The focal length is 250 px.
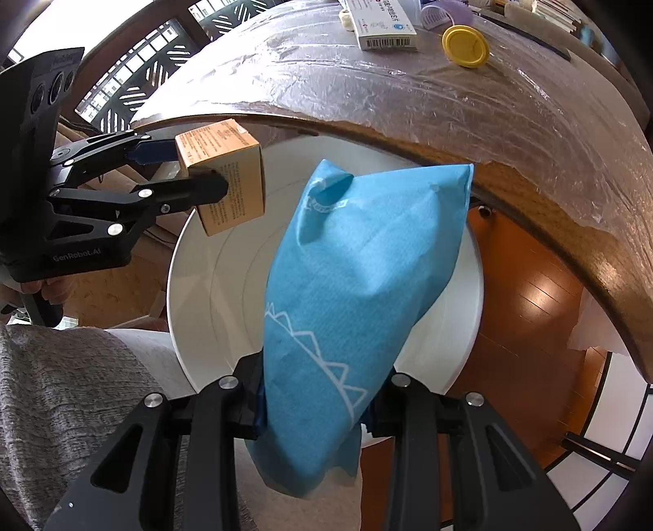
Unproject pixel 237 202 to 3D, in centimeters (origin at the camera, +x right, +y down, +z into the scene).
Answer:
(-5.8, -5.5, 17.7)

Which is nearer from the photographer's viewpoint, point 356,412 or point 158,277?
point 356,412

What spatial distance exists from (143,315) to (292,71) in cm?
144.7

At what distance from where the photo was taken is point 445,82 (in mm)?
112

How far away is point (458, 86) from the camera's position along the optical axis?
0.356 ft

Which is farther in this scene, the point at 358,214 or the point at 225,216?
the point at 225,216

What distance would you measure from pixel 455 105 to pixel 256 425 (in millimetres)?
183

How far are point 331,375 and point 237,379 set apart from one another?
33 mm

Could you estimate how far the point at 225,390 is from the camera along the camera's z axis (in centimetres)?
7.2

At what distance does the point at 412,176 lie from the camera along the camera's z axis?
7.3cm

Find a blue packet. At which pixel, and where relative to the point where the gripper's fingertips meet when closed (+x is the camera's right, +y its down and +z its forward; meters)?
(359,286), offset (0.011, -0.034, -0.061)

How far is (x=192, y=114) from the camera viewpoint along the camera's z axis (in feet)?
0.583

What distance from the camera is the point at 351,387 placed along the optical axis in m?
0.067

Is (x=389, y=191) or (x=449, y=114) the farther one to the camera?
(x=449, y=114)

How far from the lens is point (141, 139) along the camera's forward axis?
14.8 centimetres

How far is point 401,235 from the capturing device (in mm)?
68

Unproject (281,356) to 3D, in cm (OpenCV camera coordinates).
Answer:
(-1.0, 2.6, 7.6)
